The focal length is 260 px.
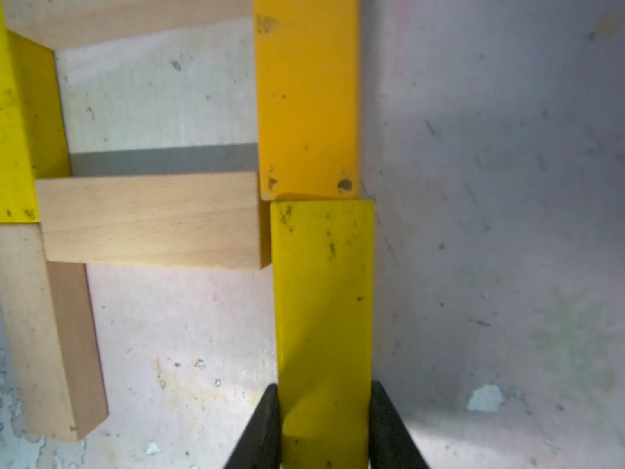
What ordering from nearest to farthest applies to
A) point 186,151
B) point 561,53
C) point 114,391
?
1. point 561,53
2. point 186,151
3. point 114,391

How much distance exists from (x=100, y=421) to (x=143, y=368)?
0.035m

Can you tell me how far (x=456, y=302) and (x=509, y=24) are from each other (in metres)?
0.078

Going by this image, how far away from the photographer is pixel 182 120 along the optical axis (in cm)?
10.1

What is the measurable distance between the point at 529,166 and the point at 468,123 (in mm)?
21

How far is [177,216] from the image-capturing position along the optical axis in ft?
0.295

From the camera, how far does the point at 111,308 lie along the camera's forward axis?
0.400 feet

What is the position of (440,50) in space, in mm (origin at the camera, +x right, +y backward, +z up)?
(38, -79, 51)

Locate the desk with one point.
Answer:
(508, 204)

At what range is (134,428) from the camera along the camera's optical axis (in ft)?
0.420

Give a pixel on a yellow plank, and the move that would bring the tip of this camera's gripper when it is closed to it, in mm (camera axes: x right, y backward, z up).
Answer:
[323,293], offset (1, 18, 37)

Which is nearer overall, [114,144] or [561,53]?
[561,53]

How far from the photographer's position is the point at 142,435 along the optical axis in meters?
0.127

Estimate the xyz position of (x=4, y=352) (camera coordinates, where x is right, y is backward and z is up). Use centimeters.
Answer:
(-16.7, -14.4, -6.0)

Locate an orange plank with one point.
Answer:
[307,93]

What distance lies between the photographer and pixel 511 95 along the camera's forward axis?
0.251ft

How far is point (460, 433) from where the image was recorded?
91mm

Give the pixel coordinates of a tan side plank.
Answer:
(45, 333)

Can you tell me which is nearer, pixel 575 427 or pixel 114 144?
pixel 575 427

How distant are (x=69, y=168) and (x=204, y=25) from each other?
0.081 meters

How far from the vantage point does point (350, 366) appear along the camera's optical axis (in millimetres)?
77
